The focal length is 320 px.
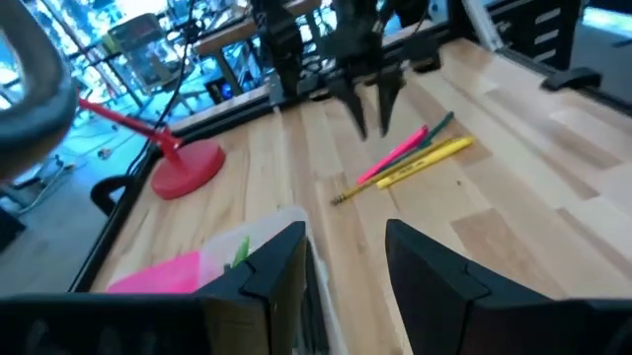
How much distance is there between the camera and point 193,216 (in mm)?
510

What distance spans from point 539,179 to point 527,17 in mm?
502

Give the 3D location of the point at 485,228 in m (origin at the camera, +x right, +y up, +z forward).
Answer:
(0.164, -0.046, 0.312)

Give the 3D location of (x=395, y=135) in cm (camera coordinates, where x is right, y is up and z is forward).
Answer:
(11.6, 6.9, 48.2)

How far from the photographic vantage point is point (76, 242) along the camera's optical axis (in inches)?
92.91

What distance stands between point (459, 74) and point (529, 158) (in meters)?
0.25

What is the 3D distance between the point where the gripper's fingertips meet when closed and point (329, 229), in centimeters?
27.8

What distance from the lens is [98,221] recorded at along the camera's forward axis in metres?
2.49

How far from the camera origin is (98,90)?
146.26 inches

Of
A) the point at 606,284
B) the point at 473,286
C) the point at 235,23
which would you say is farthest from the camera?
the point at 235,23

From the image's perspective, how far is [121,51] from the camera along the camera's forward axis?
3.49m

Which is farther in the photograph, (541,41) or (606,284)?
(541,41)

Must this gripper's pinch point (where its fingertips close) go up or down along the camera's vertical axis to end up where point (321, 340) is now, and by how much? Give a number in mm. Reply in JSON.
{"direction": "down", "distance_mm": 119}

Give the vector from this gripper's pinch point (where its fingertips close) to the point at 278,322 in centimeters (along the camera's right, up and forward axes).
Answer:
(-1.8, -1.1, -4.3)

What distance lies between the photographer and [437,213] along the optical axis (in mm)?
345

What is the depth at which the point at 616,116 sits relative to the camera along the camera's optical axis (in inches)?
14.13

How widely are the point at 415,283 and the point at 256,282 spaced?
0.134ft

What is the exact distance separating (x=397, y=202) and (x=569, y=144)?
0.654 ft

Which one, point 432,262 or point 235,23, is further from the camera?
point 235,23

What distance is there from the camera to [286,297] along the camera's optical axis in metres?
0.07

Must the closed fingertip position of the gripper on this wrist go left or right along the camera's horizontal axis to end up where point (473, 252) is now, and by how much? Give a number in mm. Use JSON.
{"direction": "right", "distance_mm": 135}

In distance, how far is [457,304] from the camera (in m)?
0.06

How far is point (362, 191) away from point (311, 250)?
11.4cm

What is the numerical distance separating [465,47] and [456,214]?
1.437 ft

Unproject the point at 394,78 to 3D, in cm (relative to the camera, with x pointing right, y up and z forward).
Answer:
(9.4, 12.7, 39.4)

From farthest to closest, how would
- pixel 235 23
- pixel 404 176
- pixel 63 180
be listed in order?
pixel 63 180 > pixel 235 23 > pixel 404 176

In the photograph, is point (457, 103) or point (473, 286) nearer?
point (473, 286)
